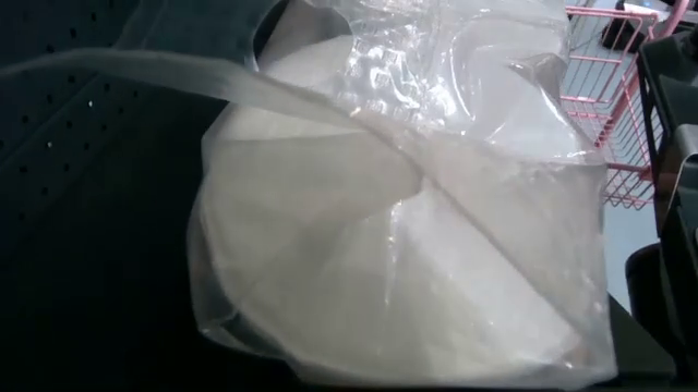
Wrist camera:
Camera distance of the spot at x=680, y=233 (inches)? 13 inches, roughly.
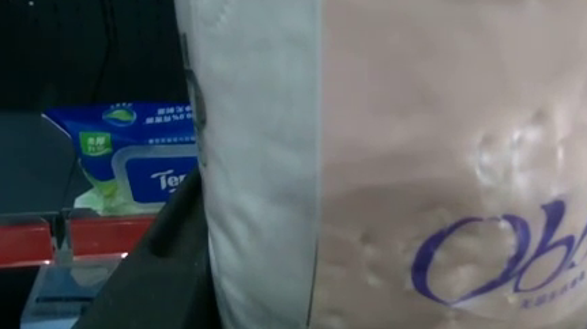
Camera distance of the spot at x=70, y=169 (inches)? 18 inches, roughly.
